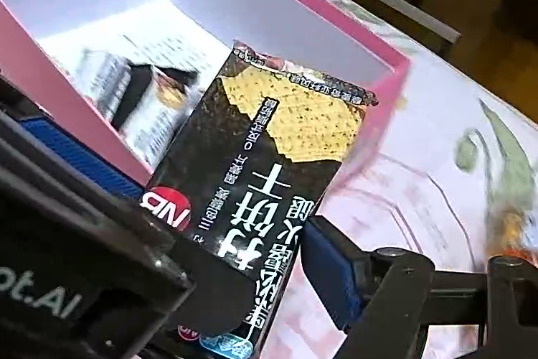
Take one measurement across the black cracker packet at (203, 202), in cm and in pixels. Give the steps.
True span ≈ 4.5 cm
Opposite edges: (151, 178), (297, 245)
Apparent span = √((297 - 151)² + (245 - 178)²) = 161 px
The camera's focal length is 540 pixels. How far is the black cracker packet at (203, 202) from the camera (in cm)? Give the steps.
Distance = focal length · true span / apparent span = 540 · 4.5 / 161 = 15.1 cm
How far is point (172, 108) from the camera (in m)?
0.396
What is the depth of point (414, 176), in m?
0.418
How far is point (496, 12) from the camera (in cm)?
149.6
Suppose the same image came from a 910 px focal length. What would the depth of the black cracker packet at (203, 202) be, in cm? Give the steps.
Distance = focal length · true span / apparent span = 910 · 4.5 / 161 = 25.4 cm
